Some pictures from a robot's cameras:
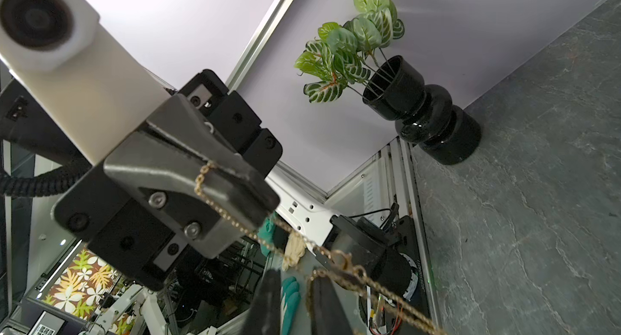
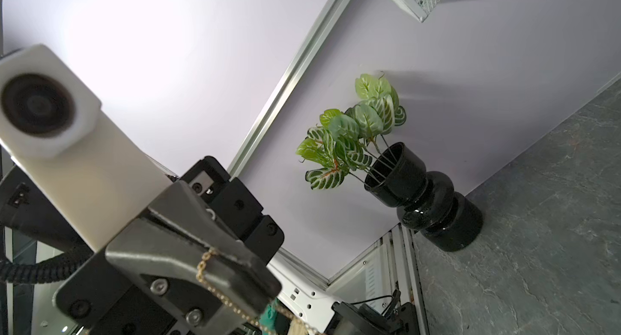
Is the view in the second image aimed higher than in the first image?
yes
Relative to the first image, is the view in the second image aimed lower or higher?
higher
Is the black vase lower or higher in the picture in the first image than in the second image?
higher
